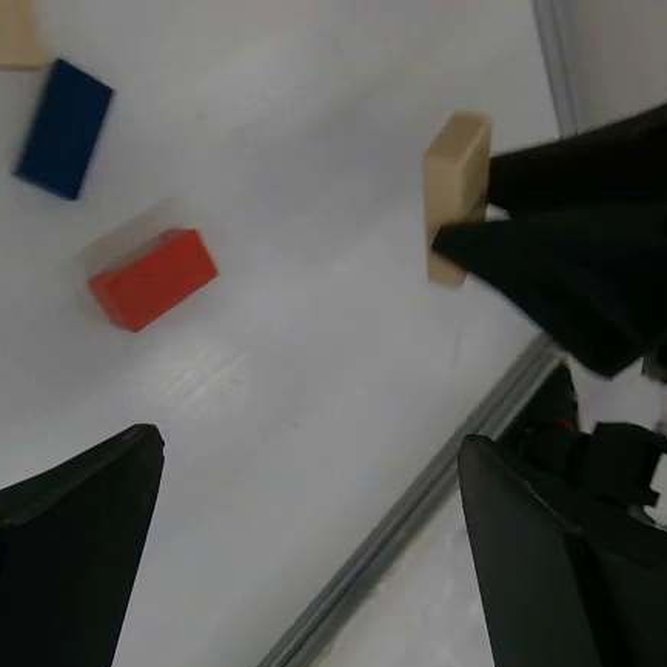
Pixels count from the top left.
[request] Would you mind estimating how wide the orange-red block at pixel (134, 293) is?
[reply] Best guess: 30 mm.
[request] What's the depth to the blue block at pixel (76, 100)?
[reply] Roughly 292 mm.
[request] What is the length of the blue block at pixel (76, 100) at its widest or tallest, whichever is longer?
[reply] About 59 mm, I think.
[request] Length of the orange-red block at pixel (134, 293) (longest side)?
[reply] close to 63 mm
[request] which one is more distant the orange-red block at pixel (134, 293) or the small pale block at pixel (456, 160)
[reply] Looks like the orange-red block.
